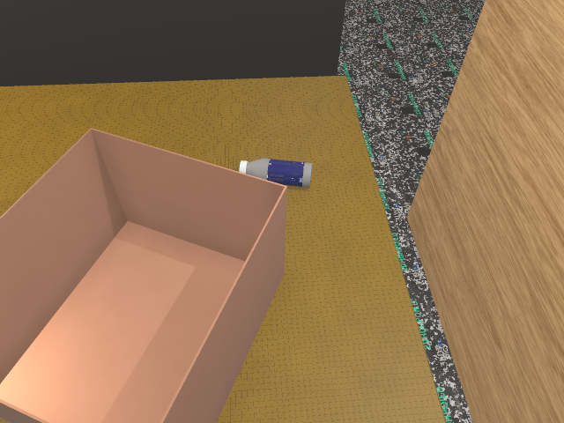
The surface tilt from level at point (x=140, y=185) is 90°.
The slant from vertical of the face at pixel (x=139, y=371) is 90°.
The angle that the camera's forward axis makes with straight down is 40°.
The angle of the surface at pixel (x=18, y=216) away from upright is 0°.
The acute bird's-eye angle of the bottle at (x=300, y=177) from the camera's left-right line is 8°.
